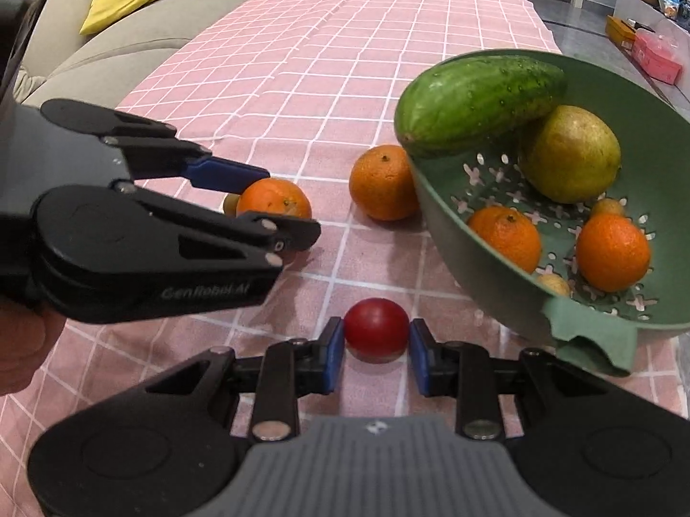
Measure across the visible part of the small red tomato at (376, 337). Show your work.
Actual span ~ 2.5 cm
Edge pixels: (376, 297), (376, 361)
Apparent span = 361 - 297 = 64 px
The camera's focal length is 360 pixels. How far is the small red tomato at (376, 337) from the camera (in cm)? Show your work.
Depth = focal length * actual span / apparent span = 360 * 2.5 / 64 = 14.1 cm
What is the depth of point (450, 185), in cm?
22.1
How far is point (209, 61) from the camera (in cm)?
40.2
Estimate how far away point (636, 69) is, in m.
1.294
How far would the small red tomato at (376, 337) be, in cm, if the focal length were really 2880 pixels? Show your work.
Depth = focal length * actual span / apparent span = 2880 * 2.5 / 64 = 112.5 cm
